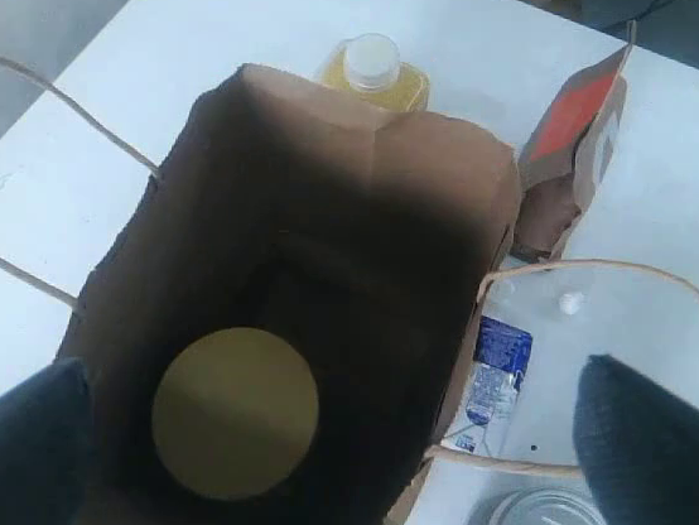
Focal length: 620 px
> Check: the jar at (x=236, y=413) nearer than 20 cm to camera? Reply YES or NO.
NO
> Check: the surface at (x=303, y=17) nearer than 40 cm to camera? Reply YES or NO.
NO
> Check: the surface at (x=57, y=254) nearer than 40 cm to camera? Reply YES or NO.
NO
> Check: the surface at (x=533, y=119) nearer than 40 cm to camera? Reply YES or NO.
NO
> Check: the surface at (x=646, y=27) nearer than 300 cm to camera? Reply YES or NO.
YES
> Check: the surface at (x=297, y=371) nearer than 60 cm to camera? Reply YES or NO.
YES
